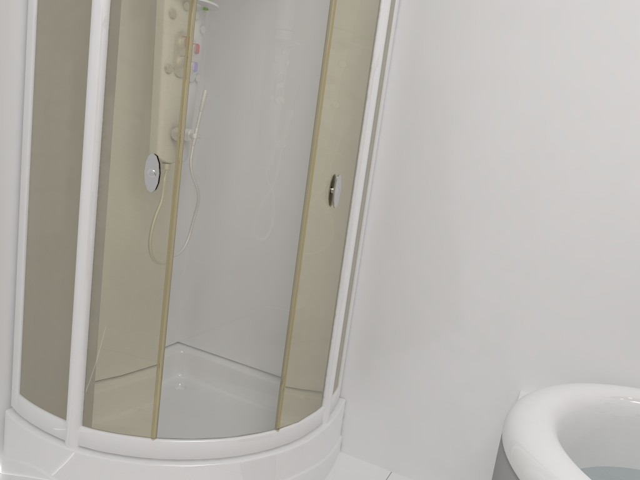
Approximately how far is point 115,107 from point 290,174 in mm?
888

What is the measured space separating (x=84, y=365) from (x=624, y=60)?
1938mm

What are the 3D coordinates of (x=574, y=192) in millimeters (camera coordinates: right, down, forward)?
(856, -159, 1864)

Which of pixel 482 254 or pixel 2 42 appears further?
pixel 482 254

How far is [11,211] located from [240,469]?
1105 mm

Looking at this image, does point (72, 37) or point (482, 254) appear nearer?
point (72, 37)

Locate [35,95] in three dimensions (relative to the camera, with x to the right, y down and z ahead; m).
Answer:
(-0.87, -0.44, 1.69)

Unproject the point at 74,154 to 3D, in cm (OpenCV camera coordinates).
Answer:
(-71, -25, 161)

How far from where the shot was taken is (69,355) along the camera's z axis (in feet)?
5.61

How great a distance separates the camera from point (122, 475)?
1699 millimetres

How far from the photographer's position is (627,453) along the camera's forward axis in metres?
1.68

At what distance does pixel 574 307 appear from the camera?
74.7 inches

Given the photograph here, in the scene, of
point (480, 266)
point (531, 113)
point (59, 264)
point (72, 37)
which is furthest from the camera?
point (480, 266)

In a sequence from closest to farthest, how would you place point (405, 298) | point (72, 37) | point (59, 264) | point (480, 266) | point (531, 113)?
point (72, 37) → point (59, 264) → point (531, 113) → point (480, 266) → point (405, 298)

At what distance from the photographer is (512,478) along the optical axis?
4.23ft

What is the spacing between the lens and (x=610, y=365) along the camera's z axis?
1865mm

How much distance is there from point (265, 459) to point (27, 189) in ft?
3.79

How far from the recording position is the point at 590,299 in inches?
73.8

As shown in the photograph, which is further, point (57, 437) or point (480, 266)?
point (480, 266)

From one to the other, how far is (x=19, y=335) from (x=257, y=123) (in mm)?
1210

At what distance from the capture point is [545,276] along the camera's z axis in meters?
1.93

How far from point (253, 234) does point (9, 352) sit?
102 centimetres

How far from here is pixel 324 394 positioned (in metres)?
2.06
